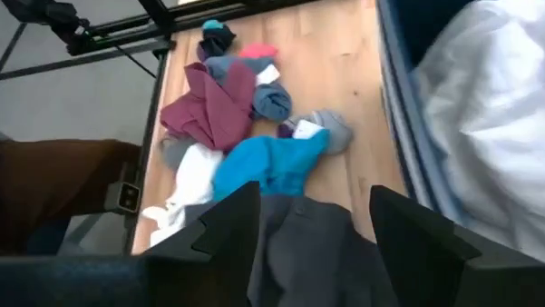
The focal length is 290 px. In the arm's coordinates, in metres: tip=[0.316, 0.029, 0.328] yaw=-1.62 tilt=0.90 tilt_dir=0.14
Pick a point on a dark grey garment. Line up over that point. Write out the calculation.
Dark grey garment: at (317, 267)
Spot straight below the gripper: (352, 275)
Offset right in the picture ≈ -0.037 m
Offset up in the picture ≈ 0.005 m
Picture right, in the arm's axes = (cos(yaw), sin(yaw)) = (cos(-1.62), sin(-1.62)) = (-0.049, -0.999)
Picture up, in the arm's axes = (-sin(yaw), cos(yaw)) = (0.999, -0.049)
Move = offset right × picture right + offset up × picture up = -0.037 × (-0.049, -0.999) + 0.005 × (0.999, -0.049) = (0.007, 0.037) m
Goal = tip + move = (0.316, 0.029) + (0.007, 0.037) = (0.323, 0.066) m
Distance to move = √(0.007² + 0.037²) = 0.038 m
Lined up already (within 0.02 m)? 0.038 ≥ 0.02, so no
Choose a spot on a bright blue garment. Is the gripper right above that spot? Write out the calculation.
Bright blue garment: at (273, 161)
Spot straight below the gripper: (352, 275)
Offset right in the picture ≈ -0.107 m
Offset up in the picture ≈ 0.169 m
Picture right, in the arm's axes = (cos(yaw), sin(yaw)) = (cos(-1.62), sin(-1.62)) = (-0.049, -0.999)
Picture up, in the arm's axes = (-sin(yaw), cos(yaw)) = (0.999, -0.049)
Move = offset right × picture right + offset up × picture up = -0.107 × (-0.049, -0.999) + 0.169 × (0.999, -0.049) = (0.174, 0.099) m
Goal = tip + move = (0.316, 0.029) + (0.174, 0.099) = (0.490, 0.128) m
Distance to move = √(0.174² + 0.099²) = 0.200 m
Lined up (within 0.02 m)? 0.200 ≥ 0.02, so no
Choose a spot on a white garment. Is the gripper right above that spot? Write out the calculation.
White garment: at (200, 161)
Spot straight below the gripper: (352, 275)
Offset right in the picture ≈ -0.233 m
Offset up in the picture ≈ 0.180 m
Picture right, in the arm's axes = (cos(yaw), sin(yaw)) = (cos(-1.62), sin(-1.62)) = (-0.049, -0.999)
Picture up, in the arm's axes = (-sin(yaw), cos(yaw)) = (0.999, -0.049)
Move = offset right × picture right + offset up × picture up = -0.233 × (-0.049, -0.999) + 0.180 × (0.999, -0.049) = (0.191, 0.224) m
Goal = tip + move = (0.316, 0.029) + (0.191, 0.224) = (0.507, 0.253) m
Distance to move = √(0.191² + 0.224²) = 0.294 m
Lined up (within 0.02 m)? 0.294 ≥ 0.02, so no
